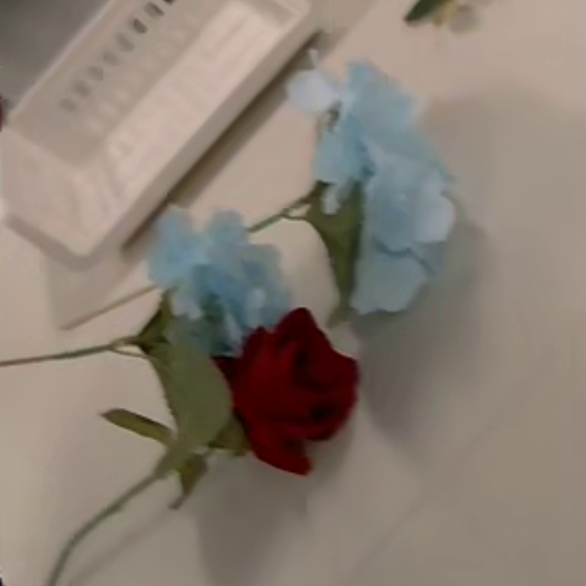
required jaw opening for the rose seen at (283,388) (mm) ... 75
the blue hydrangea seen at (219,273) depth (mm) ... 484
